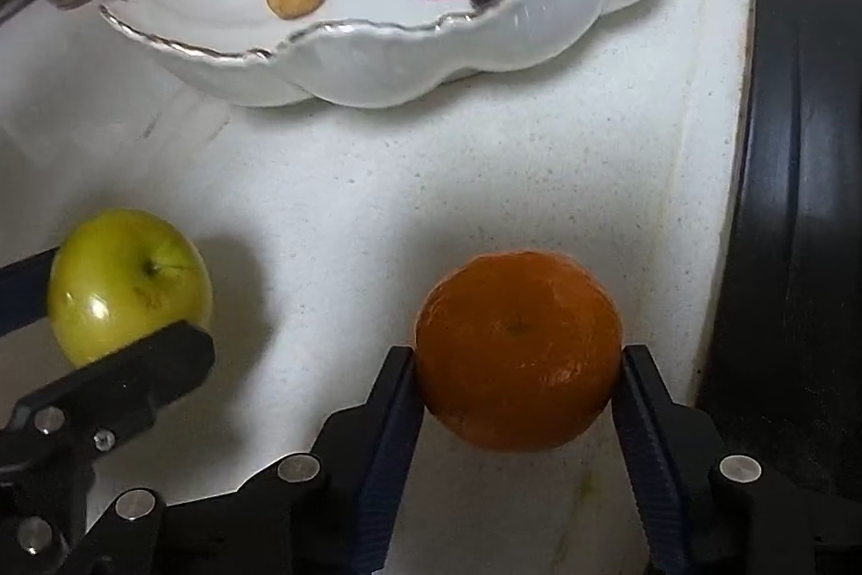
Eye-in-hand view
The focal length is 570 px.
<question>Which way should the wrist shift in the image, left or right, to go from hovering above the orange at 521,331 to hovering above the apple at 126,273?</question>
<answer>left</answer>
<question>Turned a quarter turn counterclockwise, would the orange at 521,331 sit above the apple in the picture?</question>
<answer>yes</answer>
